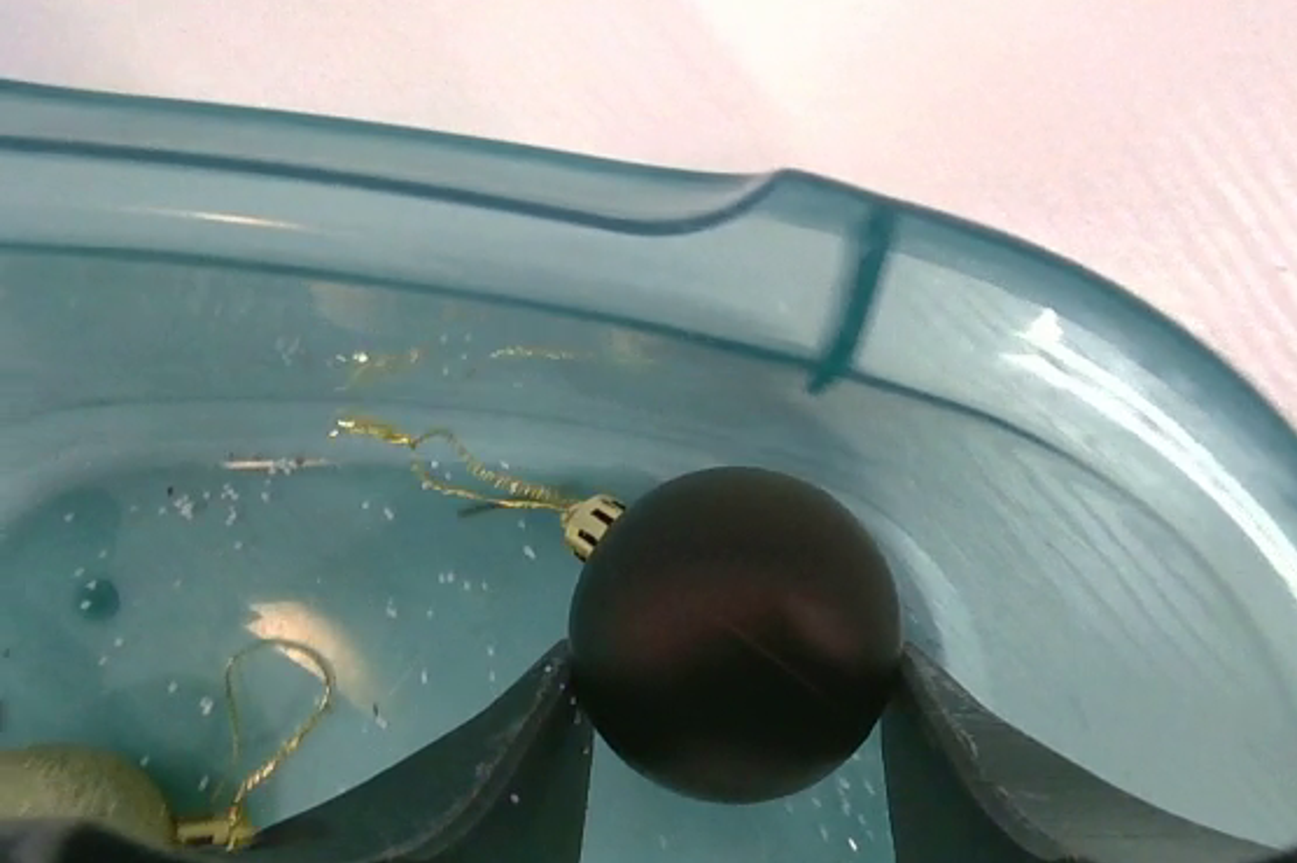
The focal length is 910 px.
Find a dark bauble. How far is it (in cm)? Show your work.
Location: (735, 619)
Edges: (735, 467), (735, 803)
Span in the image = 803 - 467 = 336 px
Physical span ≈ 4.7 cm
Depth = focal length · physical span / span in the image = 910 · 4.7 / 336 = 12.7 cm
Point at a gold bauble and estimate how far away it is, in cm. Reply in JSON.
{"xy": [71, 791], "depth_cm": 14.0}
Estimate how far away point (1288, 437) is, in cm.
9.5
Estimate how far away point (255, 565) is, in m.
0.162
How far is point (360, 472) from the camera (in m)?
0.161
